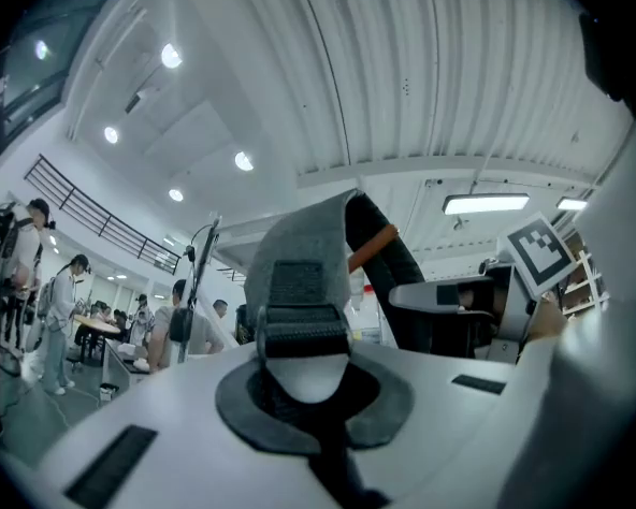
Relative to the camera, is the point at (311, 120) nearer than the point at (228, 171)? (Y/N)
Y.
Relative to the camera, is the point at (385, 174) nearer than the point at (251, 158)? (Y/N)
N.
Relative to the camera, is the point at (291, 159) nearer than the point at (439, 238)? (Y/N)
Y.
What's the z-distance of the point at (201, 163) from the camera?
4.6ft.
